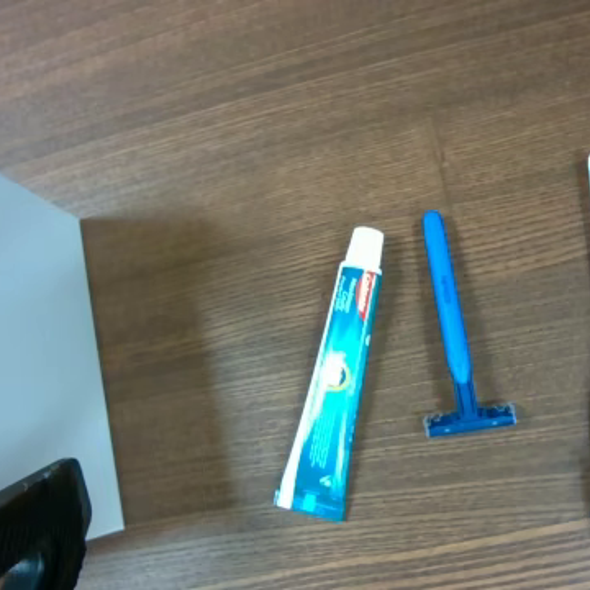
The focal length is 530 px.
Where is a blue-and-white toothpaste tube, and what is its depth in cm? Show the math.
Pixel: (313, 485)
Opposite edges: (309, 513), (351, 237)
Size in pixels = √((351 − 309)² + (513 − 237)²) = 279 px
Actual size ≈ 13.7 cm
Distance = focal length × actual size ÷ size in pixels = 530 × 13.7 ÷ 279 = 26.0 cm
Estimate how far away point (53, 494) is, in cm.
8.3
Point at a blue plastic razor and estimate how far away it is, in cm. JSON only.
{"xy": [474, 418], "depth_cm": 24.7}
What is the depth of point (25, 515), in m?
0.07
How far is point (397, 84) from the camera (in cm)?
31.2
